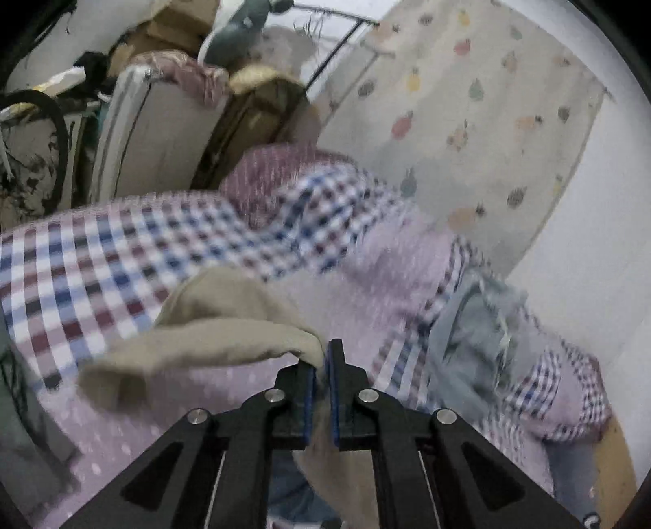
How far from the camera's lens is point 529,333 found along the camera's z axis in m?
0.578

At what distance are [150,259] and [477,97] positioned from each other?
4.266ft

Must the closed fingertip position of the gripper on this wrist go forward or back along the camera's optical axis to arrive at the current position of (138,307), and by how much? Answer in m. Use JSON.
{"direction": "forward", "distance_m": 0.131}

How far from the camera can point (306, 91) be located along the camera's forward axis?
94.6 centimetres

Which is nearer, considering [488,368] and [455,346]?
[488,368]

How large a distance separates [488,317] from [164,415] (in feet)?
1.997

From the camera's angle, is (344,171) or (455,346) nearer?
(455,346)

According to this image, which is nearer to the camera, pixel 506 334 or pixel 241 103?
pixel 506 334

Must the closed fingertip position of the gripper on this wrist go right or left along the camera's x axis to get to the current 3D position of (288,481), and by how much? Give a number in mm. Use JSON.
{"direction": "left", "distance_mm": 33}

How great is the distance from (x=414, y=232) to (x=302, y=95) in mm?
888

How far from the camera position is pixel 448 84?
2.459 ft

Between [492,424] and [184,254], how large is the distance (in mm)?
831

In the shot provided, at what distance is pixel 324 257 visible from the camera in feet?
1.982

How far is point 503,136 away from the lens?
2.401 feet

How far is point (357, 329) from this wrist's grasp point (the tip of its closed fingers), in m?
0.393

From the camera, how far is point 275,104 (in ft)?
2.933

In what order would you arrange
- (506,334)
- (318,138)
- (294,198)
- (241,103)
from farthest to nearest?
(318,138)
(241,103)
(294,198)
(506,334)

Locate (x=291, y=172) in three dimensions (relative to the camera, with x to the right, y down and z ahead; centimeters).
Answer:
(-7.6, -28.7, 61.3)

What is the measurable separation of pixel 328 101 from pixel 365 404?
1.296 metres

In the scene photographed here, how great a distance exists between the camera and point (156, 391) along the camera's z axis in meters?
0.205

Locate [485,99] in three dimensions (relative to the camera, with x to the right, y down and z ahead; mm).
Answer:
(732, -813, 703)

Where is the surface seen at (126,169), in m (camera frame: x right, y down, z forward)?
(-0.658, -0.381, 0.594)

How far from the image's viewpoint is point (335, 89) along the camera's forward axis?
95.7cm

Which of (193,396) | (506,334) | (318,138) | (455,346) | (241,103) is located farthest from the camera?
(318,138)

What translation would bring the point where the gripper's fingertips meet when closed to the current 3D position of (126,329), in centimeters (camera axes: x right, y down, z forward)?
(-23.3, 2.3, 10.0)

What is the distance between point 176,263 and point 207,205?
0.227 metres

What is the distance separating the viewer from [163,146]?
661 millimetres
